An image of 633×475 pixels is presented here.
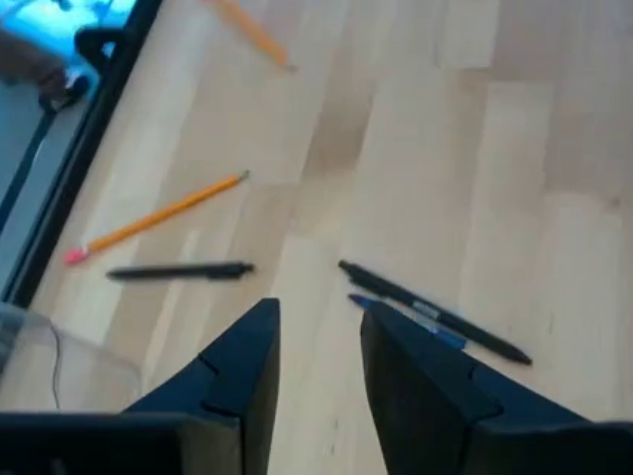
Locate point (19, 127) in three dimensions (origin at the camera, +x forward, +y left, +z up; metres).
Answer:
(1.955, 1.273, 0.471)

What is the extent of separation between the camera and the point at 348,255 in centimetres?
37.7

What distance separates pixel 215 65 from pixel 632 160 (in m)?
0.385

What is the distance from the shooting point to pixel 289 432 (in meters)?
0.333

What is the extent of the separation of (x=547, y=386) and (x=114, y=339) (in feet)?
1.084

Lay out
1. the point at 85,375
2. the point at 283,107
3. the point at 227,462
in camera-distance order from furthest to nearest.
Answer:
the point at 283,107, the point at 85,375, the point at 227,462

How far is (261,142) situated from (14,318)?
0.937 feet

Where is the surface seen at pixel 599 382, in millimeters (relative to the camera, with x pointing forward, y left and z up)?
(301, -171, -88)

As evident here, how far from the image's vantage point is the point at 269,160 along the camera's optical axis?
1.422 ft

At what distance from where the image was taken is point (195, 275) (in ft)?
1.323

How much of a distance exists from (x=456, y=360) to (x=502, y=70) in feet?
1.287

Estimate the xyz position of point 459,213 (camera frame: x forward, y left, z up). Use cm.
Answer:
(36.8, -10.6, 1.8)

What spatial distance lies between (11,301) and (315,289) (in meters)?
0.294

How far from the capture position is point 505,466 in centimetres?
5.1

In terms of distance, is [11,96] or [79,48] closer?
[79,48]

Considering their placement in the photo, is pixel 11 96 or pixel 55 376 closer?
pixel 55 376

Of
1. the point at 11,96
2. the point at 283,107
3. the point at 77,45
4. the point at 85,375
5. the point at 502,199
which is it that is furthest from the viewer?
the point at 11,96

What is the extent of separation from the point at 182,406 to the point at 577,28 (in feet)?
1.505

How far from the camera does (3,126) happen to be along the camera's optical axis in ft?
6.520

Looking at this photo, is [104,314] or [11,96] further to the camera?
[11,96]

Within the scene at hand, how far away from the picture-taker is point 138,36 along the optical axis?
547mm

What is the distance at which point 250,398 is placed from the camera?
63 mm

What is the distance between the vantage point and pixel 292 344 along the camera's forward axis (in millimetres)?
359
